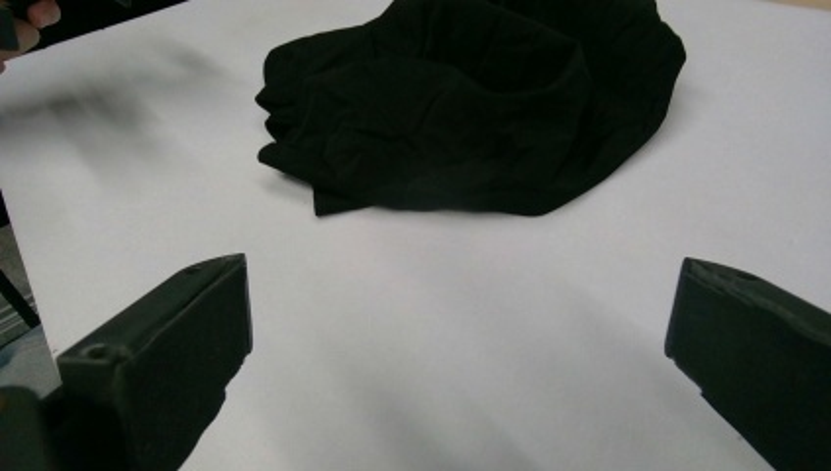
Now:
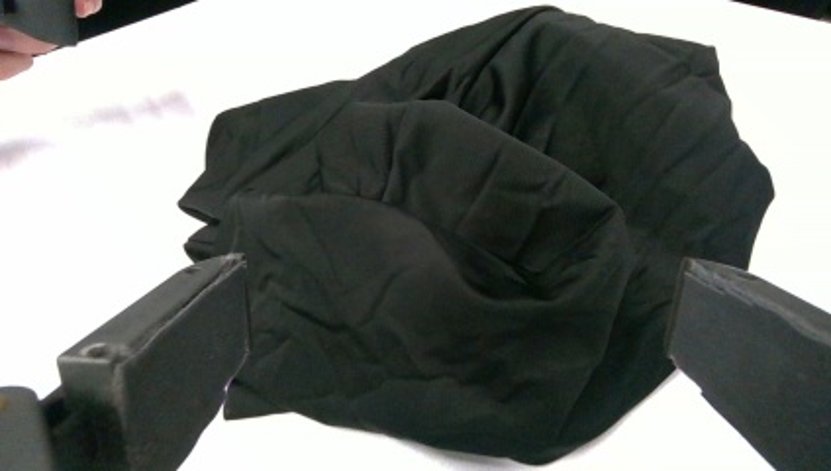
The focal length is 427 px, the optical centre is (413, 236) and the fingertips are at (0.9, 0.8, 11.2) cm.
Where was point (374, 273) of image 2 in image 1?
[420, 99]
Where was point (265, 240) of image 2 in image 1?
[338, 94]
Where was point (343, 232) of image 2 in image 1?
[397, 78]
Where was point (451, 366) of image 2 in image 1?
[476, 149]
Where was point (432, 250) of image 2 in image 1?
[460, 77]
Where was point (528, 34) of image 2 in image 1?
out of view
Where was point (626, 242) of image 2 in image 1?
[585, 60]
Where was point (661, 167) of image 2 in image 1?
[609, 37]
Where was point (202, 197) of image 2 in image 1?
[272, 93]
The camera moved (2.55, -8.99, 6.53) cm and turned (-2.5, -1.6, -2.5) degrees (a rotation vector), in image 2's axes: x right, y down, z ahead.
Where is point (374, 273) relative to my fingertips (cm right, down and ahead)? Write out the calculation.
Same point in image 1: (420, 99)
Lens distortion: small
With the camera's turn undone = (420, 99) rotated by (2.5, 1.6, 2.5) degrees = (439, 79)
Disparity in y = 79 − 273 = -194 px
Pixels from centre = 79 − 236 = -157 px
Depth = (focal length × move down − pixels from centre × move ahead) / disparity = (427 × (-8.99) − (-157) × 6.53) / (-194) = (-3838.73 − (-1025.21)) / (-194) = -2813.52 / (-194) = 14.5 cm
Right of the camera = (x − centre x) × depth / focal length = (374 − 413) × 14.5 / 427 = -1.3 cm
Down from the camera = (y − centre y) × depth / focal length = (273 − 236) × 14.5 / 427 = 1.3 cm
From the fingertips = (right, down, depth) − fingertips = (-1.3, 1.3, 14.5) − (0.9, 0.8, 11.2) = (-2.2, 0.5, 3.3) cm
Is that point where the fingertips would close? no
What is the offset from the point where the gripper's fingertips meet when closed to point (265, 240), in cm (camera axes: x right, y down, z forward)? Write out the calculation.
Same point in image 1: (338, 94)
Lens distortion: small
With the camera's turn undone = (338, 94) rotated by (2.5, 1.6, 2.5) degrees = (356, 71)
Disparity in y = 71 − 240 = -169 px
Pixels from centre = 71 − 236 = -165 px
Depth = (focal length × move down − pixels from centre × move ahead) / disparity = (427 × (-8.99) − (-165) × 6.53) / (-169) = (-3838.73 − (-1077.45)) / (-169) = -2761.28 / (-169) = 16.3 cm
Right of the camera = (x − centre x) × depth / focal length = (265 − 413) × 16.3 / 427 = -5.6 cm
Down from the camera = (y − centre y) × depth / focal length = (240 − 236) × 16.3 / 427 = 0.2 cm
From the fingertips = (right, down, depth) − fingertips = (-5.6, 0.2, 16.3) − (0.9, 0.8, 11.2) = (-6.5, -0.6, 5.1) cm
Is that point where the fingertips would close? no
